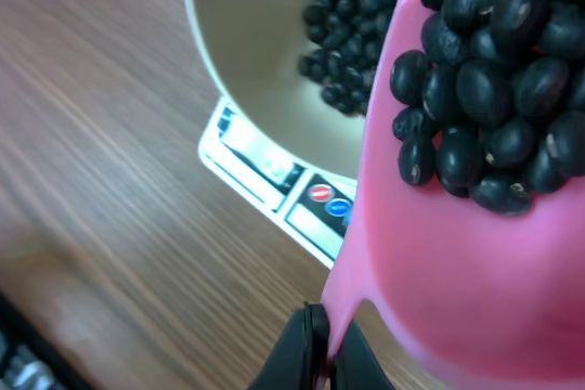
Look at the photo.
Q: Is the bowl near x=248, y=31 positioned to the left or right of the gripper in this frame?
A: left
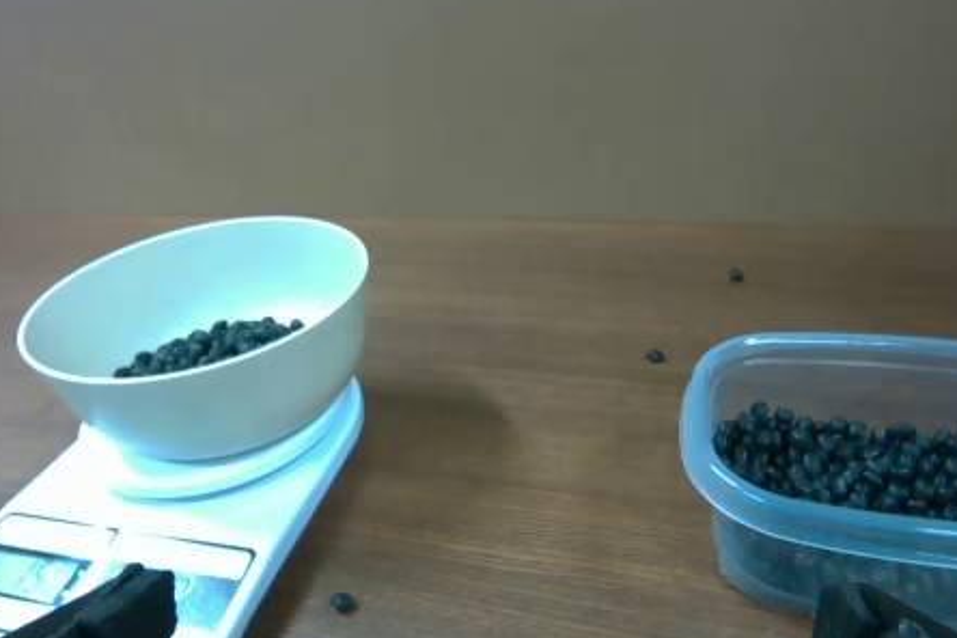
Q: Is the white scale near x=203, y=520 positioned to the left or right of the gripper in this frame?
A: left
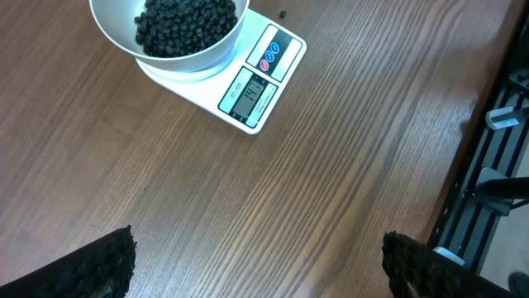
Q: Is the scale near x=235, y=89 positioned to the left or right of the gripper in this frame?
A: left
